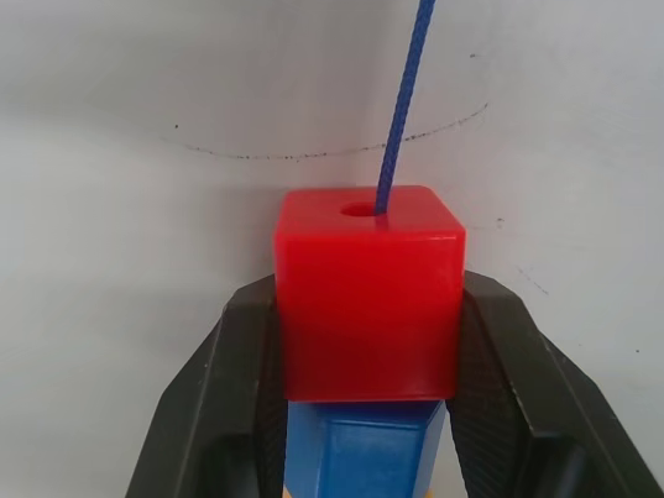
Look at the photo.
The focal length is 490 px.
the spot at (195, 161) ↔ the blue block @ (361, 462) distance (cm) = 6.9
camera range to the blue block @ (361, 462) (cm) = 9.0
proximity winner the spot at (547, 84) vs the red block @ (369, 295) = red block @ (369, 295)
